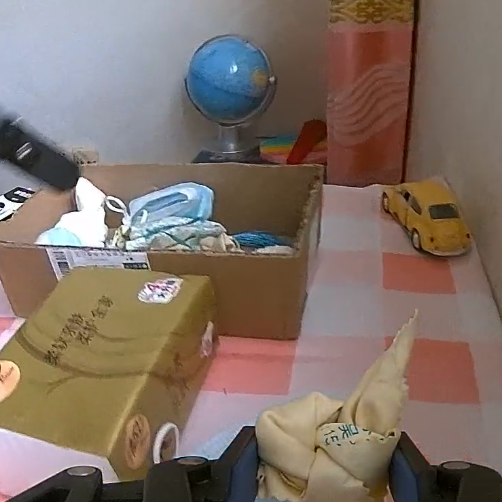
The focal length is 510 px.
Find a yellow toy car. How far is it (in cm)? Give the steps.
Position in the image: (424, 206)
Opposite edges: (404, 229), (458, 207)
Apparent span = √((458 − 404)² + (229 − 207)²) = 58 px
Physical span ≈ 5.0 cm
Depth = focal length × physical span ÷ apparent span = 510 × 5.0 ÷ 58 = 44.0 cm
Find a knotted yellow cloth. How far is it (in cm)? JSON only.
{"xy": [326, 451], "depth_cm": 13.0}
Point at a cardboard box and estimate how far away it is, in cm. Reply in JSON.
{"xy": [258, 291], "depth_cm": 29.9}
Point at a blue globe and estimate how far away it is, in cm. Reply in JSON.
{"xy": [227, 83], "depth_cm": 100.7}
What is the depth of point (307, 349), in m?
0.316
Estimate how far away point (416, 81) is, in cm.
80.2
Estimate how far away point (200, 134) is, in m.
1.278
